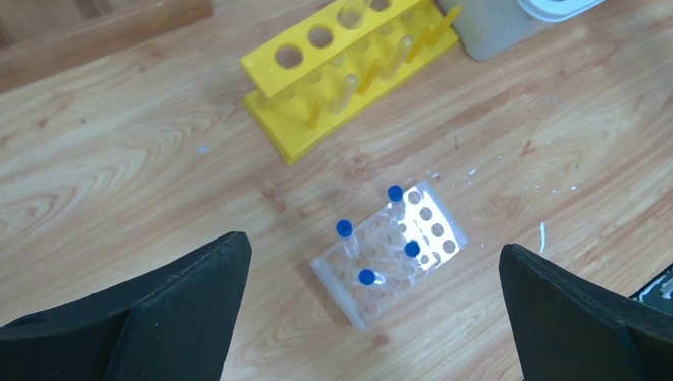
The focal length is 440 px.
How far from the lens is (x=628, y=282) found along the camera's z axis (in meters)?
0.464

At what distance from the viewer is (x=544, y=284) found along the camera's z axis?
10.4cm

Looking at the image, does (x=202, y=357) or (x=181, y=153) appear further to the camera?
(x=181, y=153)

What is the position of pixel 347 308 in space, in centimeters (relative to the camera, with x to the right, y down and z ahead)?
(1.1, 10.4, 38.4)

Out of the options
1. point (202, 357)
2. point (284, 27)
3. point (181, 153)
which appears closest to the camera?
point (202, 357)

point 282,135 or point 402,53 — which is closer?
point 402,53

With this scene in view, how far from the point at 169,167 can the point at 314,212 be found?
0.139 meters

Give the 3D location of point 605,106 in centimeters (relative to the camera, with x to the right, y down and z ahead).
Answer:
(32.5, -10.2, 49.9)

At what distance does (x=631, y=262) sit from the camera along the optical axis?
46.9 centimetres

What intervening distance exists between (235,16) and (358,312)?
12.38 inches

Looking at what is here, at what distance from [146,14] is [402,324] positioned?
1.206ft

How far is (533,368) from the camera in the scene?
0.367 feet

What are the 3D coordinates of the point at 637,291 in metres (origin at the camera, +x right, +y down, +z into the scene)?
(0.343, 0.116, 0.466)

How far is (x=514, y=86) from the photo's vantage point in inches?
19.07

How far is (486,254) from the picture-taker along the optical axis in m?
0.446

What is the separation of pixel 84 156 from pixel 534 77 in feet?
1.553

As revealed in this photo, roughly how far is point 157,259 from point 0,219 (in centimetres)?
12.9

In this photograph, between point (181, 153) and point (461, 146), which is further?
point (461, 146)

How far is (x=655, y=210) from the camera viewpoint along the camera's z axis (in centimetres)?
48.5

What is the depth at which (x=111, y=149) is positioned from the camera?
1.347 feet

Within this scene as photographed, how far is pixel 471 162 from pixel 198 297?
0.396 meters

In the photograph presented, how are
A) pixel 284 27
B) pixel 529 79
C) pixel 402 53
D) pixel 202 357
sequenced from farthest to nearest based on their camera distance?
pixel 529 79, pixel 284 27, pixel 402 53, pixel 202 357

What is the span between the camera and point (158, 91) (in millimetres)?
425
